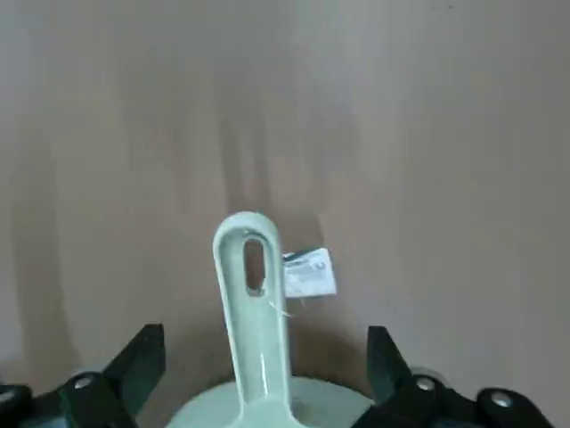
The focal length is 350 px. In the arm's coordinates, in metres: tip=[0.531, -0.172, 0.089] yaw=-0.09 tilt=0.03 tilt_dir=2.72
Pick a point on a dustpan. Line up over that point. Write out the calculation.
Dustpan: pixel (265, 397)
Where the gripper would land: (273, 306)
Gap right in the image ≈ -0.006 m
Gap up in the image ≈ -0.062 m
Image right, in the arm's axes = (cos(yaw), sin(yaw)) = (cos(-0.09), sin(-0.09)) = (0.996, -0.090)
Image up, in the arm's axes = (-sin(yaw), cos(yaw)) = (0.090, 0.996)
Move = gap right × image right + gap up × image up = -0.006 × (0.996, -0.090) + (-0.062) × (0.090, 0.996) = (-0.012, -0.061) m
Target = tip + move = (0.531, -0.172) + (-0.012, -0.061) = (0.519, -0.233) m
Length of the move = √((-0.012)² + (-0.061)²) = 0.062 m
Lined up before the move (within 0.02 m)? 0.062 ≥ 0.02, so no
